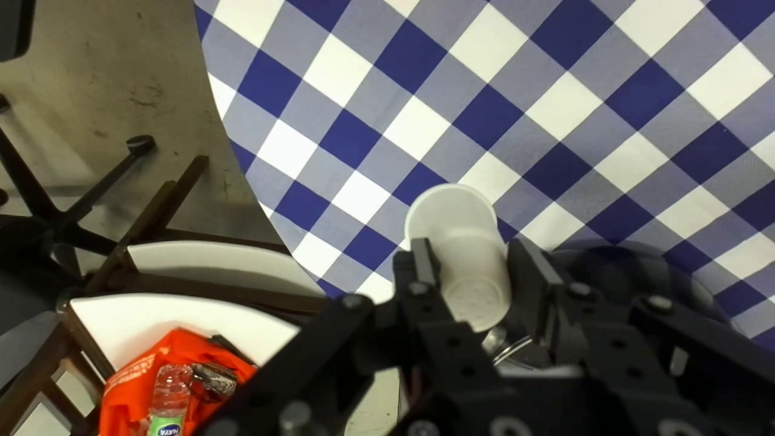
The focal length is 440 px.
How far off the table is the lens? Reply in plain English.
It's 36.5 centimetres up.

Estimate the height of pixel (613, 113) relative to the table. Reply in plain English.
It's 0.0 centimetres up.

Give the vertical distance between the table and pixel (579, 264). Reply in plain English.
Its height is 3.5 centimetres.

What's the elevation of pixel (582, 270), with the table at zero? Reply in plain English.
Its height is 4.4 centimetres.

